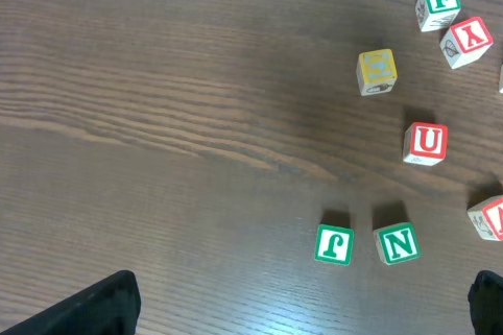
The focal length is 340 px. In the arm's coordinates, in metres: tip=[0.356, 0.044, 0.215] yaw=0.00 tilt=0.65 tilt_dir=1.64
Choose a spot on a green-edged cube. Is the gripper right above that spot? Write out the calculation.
Green-edged cube: pixel (334, 245)
Where the gripper would land: (311, 254)
Offset right in the picture ≈ 0.020 m
Offset up in the picture ≈ 0.009 m
Picture right, in the arm's axes = (cos(yaw), sin(yaw)) = (cos(0.00), sin(0.00)) = (1.000, 0.000)
Picture up, in the arm's axes = (-sin(yaw), cos(yaw)) = (0.000, 1.000)
Move = offset right × picture right + offset up × picture up = 0.020 × (1.000, 0.000) + 0.009 × (0.000, 1.000) = (0.020, 0.009) m
New position = tip + move = (0.356, 0.044) + (0.020, 0.009) = (0.376, 0.053) m
Length of the move = √(0.020² + 0.009²) = 0.022 m
Lined up (within 0.02 m)? 0.022 ≥ 0.02, so no
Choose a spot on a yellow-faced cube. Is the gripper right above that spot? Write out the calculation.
Yellow-faced cube: pixel (376, 66)
Where the gripper would land: (311, 254)
Offset right in the picture ≈ 0.060 m
Offset up in the picture ≈ 0.170 m
Picture right, in the arm's axes = (cos(yaw), sin(yaw)) = (cos(0.00), sin(0.00)) = (1.000, 0.000)
Picture up, in the arm's axes = (-sin(yaw), cos(yaw)) = (0.000, 1.000)
Move = offset right × picture right + offset up × picture up = 0.060 × (1.000, 0.000) + 0.170 × (0.000, 1.000) = (0.060, 0.170) m
New position = tip + move = (0.356, 0.044) + (0.060, 0.170) = (0.416, 0.214) m
Length of the move = √(0.060² + 0.170²) = 0.180 m
Lined up (within 0.02 m)? 0.180 ≥ 0.02, so no
